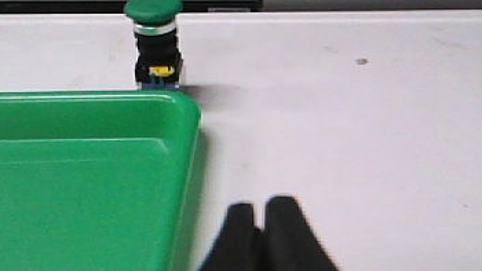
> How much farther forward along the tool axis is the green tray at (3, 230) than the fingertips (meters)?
0.218 m.
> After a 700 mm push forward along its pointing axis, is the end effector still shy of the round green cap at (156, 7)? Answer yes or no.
No.
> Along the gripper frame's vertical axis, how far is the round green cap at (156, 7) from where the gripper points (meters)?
Down 0.048 m.
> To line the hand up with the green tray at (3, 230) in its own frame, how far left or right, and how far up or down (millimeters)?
Left 143 mm, down 143 mm.
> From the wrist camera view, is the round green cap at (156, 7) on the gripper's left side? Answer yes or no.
Yes.
